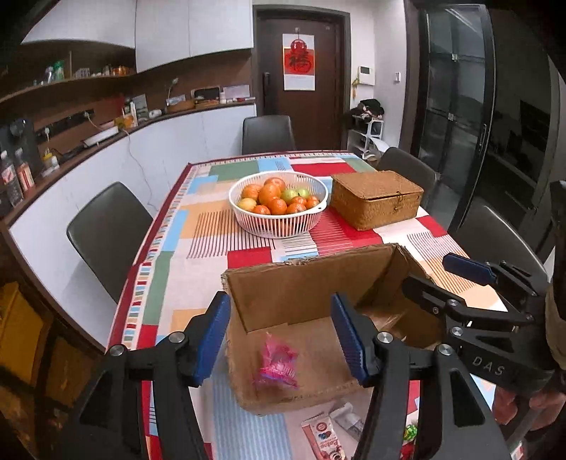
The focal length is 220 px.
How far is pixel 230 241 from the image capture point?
0.52 m

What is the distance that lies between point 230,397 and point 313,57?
260.2cm

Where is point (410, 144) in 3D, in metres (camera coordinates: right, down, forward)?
(1.175, -0.870, 1.563)

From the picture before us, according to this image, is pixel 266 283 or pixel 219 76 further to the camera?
pixel 219 76

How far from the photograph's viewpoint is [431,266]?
42.5 centimetres

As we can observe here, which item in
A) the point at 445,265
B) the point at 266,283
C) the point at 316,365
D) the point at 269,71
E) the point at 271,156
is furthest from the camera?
the point at 269,71

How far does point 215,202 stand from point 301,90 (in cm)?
196.0

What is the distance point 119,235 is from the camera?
0.65m

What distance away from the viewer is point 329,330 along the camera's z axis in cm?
32.3

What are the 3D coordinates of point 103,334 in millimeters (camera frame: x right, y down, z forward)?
(-885, 469, 743)

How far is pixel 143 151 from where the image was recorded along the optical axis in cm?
128.9

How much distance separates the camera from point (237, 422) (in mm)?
217

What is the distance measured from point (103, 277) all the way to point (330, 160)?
106.1 cm

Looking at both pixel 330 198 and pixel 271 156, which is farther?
pixel 271 156

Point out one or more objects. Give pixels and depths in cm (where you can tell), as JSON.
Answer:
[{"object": "open cardboard box", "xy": [301, 283], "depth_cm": 26.9}, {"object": "pink hawthorn snack pack", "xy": [276, 366]}, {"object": "wicker box", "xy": [377, 198], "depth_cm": 48.7}]

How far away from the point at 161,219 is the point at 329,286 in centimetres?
55.5

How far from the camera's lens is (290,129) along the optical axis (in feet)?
4.98

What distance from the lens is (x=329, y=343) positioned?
306mm
